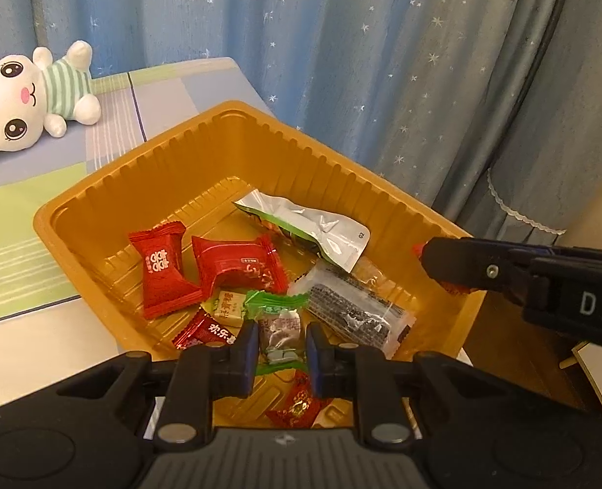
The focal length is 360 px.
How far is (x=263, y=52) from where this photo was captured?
2.284ft

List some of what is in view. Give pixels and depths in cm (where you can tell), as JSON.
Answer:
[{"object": "clear bar wrapper", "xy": [353, 307]}, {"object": "green-ended candy", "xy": [276, 329], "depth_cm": 14.6}, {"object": "white-green pouch", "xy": [308, 229], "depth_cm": 27.6}, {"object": "blue starred curtain", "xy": [342, 29], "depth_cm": 67.0}, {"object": "golden plastic tray", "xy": [108, 180], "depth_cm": 24.3}]

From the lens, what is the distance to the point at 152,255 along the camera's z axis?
0.24m

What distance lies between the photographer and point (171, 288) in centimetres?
24.2

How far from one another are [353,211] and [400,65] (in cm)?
77.4

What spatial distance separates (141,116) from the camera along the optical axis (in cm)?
41.0

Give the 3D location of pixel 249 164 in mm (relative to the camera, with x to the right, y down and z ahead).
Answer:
(-48, -75, 335)

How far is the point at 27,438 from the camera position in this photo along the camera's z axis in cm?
4.7

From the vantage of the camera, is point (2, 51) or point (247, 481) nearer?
point (247, 481)

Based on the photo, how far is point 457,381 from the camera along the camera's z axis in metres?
0.08

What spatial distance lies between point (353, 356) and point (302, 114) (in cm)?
84.4

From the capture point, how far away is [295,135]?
299 mm

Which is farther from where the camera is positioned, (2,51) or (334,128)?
(334,128)

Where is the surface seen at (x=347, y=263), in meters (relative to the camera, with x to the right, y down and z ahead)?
(0.034, 0.014, 0.270)

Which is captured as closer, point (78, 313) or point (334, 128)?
point (78, 313)

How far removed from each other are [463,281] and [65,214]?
0.25m

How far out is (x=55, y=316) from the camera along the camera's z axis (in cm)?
23.3

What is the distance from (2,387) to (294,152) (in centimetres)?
30.5
